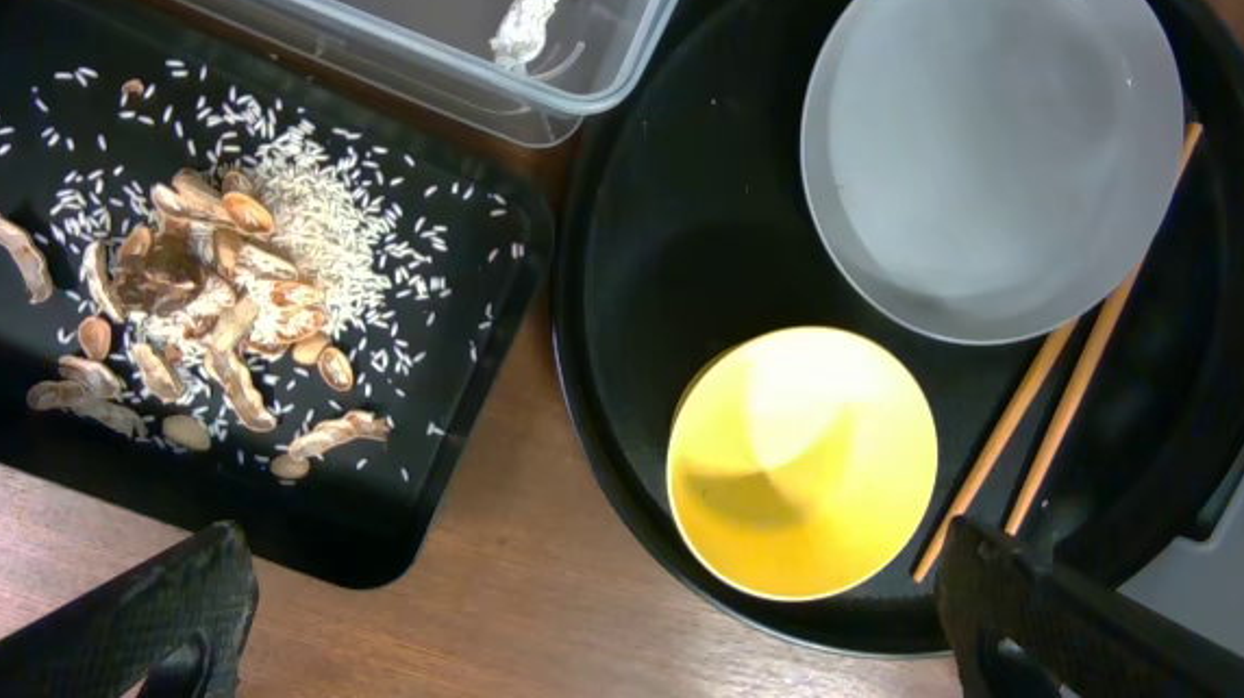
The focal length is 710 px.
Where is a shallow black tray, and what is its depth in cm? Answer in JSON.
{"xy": [336, 525], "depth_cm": 32.4}
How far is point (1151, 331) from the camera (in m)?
0.363
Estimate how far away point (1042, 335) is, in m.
0.357
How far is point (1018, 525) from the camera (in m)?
0.365
